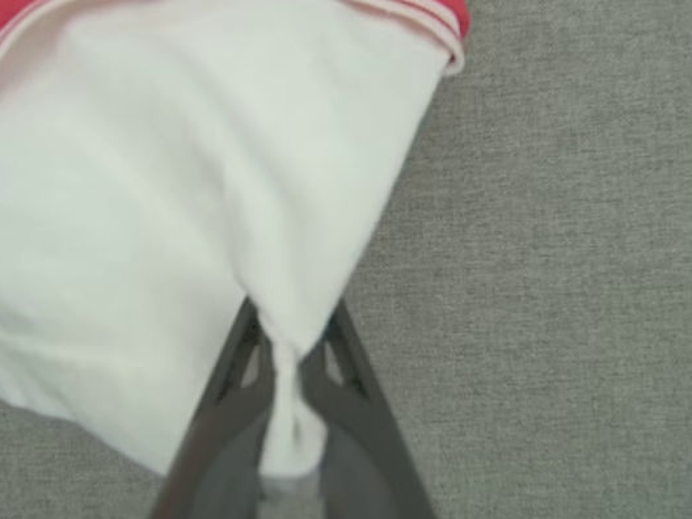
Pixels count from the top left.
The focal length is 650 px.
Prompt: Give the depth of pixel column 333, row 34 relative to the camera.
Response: The depth is 136 mm.

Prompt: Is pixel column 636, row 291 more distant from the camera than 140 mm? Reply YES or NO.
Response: YES

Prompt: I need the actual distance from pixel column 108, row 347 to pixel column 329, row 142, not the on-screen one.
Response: Roughly 58 mm.

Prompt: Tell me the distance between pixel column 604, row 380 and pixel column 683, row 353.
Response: Somewhere around 23 mm.

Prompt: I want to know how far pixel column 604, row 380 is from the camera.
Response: Somewhere near 187 mm.

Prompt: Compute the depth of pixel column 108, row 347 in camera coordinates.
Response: About 120 mm.

